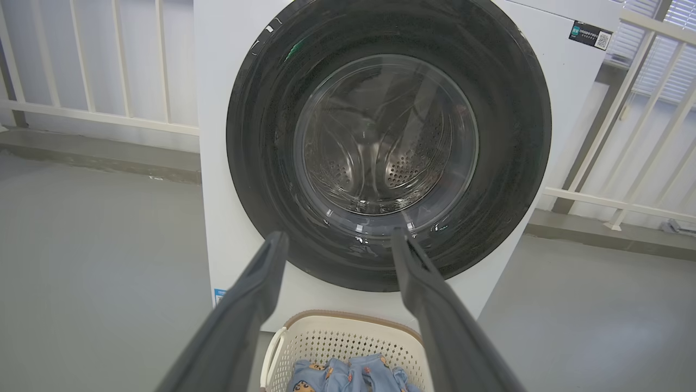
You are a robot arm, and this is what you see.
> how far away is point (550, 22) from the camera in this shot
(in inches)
13.4 in
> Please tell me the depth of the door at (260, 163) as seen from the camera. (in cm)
39.7 cm
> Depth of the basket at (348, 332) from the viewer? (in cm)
52.4 cm
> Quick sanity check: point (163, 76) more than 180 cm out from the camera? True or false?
False
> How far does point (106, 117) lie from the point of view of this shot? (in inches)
42.2 in
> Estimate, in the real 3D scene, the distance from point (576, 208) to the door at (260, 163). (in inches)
58.9 in
